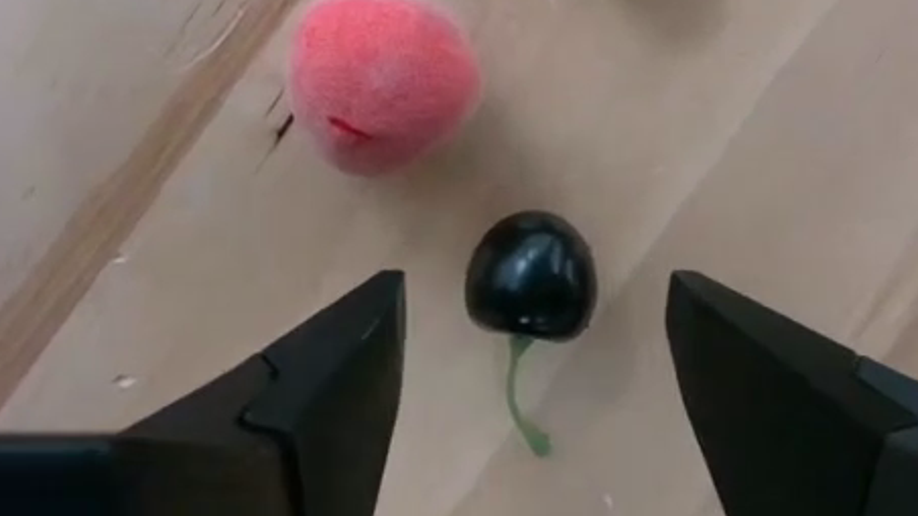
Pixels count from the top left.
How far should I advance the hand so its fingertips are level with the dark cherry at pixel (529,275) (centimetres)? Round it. 1 cm
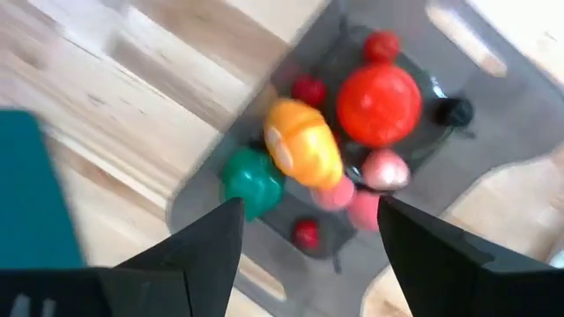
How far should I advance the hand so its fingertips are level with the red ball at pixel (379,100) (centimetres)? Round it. 9 cm
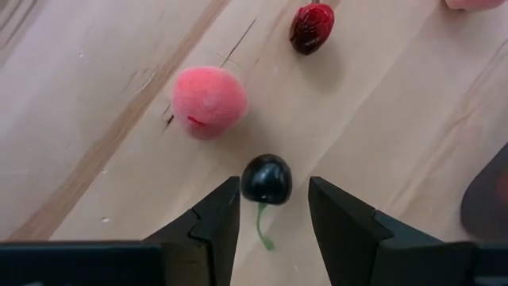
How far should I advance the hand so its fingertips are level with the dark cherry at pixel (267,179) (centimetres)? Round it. 1 cm
